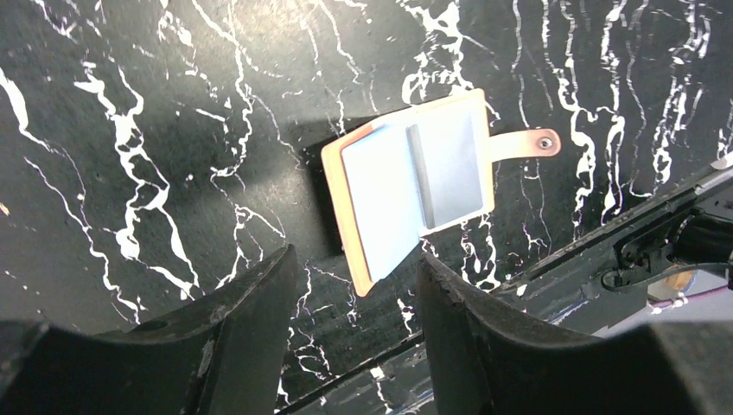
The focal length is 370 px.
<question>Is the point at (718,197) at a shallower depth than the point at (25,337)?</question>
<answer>no</answer>
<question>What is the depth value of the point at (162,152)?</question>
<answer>roughly 0.225 metres</answer>
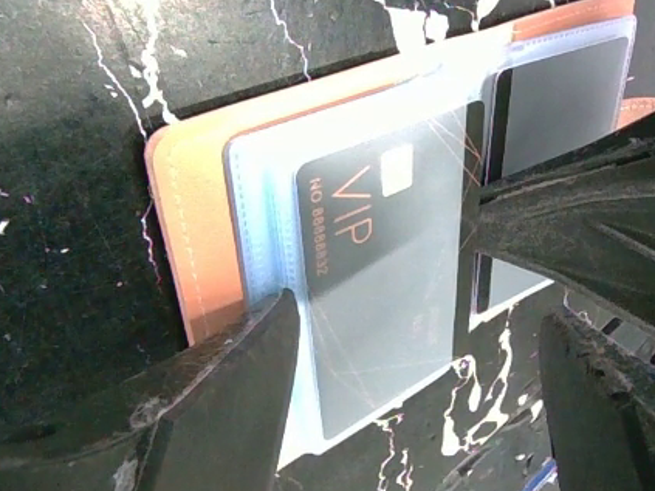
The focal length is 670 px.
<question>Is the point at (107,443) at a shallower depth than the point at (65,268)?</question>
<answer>yes</answer>
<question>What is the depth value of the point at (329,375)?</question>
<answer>roughly 0.173 metres</answer>
